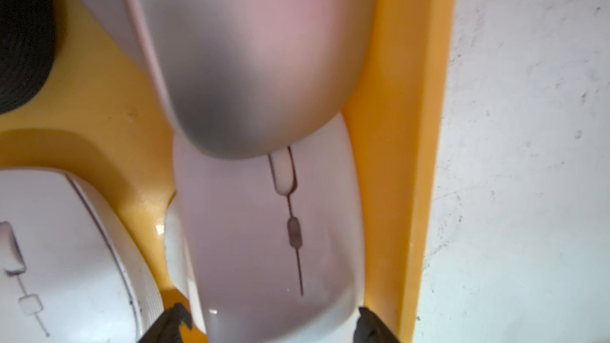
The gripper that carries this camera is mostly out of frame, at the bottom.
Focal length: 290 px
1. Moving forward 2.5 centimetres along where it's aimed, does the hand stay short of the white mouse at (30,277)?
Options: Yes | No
No
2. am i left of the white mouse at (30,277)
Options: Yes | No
No
